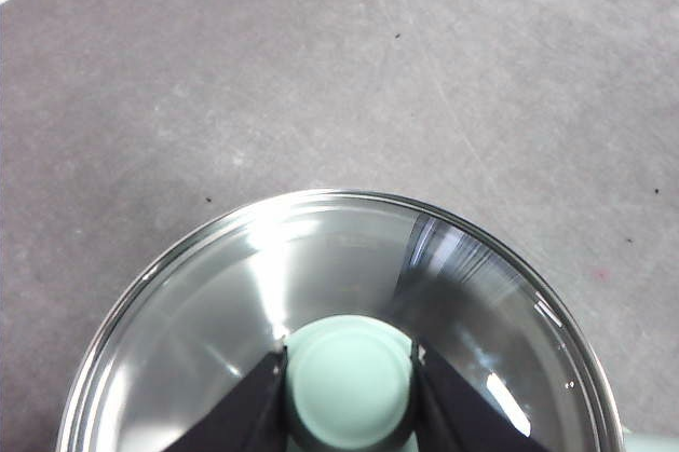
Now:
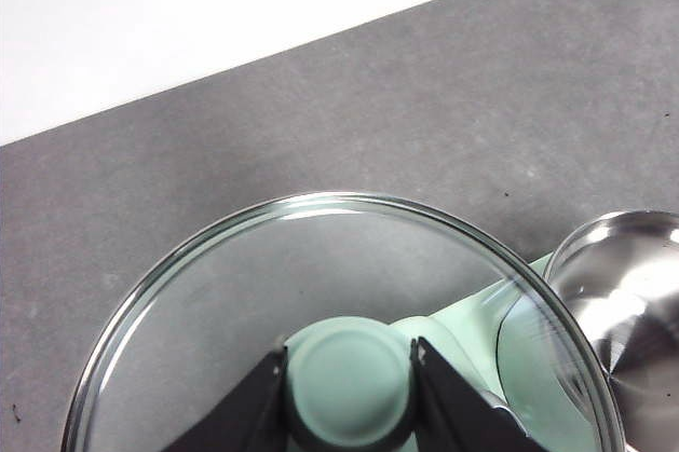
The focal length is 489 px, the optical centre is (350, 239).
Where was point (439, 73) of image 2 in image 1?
[98, 55]
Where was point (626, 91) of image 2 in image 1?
[345, 19]
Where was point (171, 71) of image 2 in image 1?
out of view
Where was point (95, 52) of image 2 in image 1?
out of view
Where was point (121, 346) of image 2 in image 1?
moved
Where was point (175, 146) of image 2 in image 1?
out of view
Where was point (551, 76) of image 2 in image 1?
[249, 23]
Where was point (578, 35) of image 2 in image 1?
out of view
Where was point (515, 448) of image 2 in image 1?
on the gripper
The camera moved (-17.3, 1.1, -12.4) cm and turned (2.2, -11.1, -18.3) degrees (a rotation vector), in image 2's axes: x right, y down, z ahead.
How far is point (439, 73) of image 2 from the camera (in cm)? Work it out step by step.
In image 1: (98, 55)
Lens distortion: small
With the camera's turn undone = (98, 55) rotated by (-2.2, 11.1, 18.3) degrees = (270, 37)
Shift in x = 270 - 439 = -169 px
Pixels from centre = 270 - 350 = -80 px
Depth = (focal length * move right - pixels from centre * move ahead) / shift = (489 * (-17.3) - (-80) * (-12.4)) / (-169) = (-8459.7 - 992) / (-169) = -9451.7 / (-169) = 55.9 cm
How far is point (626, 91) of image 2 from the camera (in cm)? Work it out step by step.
In image 1: (345, 19)
Lens distortion: small
With the camera's turn undone = (345, 19) rotated by (-2.2, 11.1, 18.3) degrees = (507, 59)
Shift in x = 507 - 626 = -119 px
Pixels from centre = 507 - 350 = 157 px
Depth = (focal length * move right - pixels from centre * move ahead) / shift = (489 * (-17.3) - 157 * (-12.4)) / (-119) = (-8459.7 - (-1946.8)) / (-119) = -6512.9 / (-119) = 54.7 cm
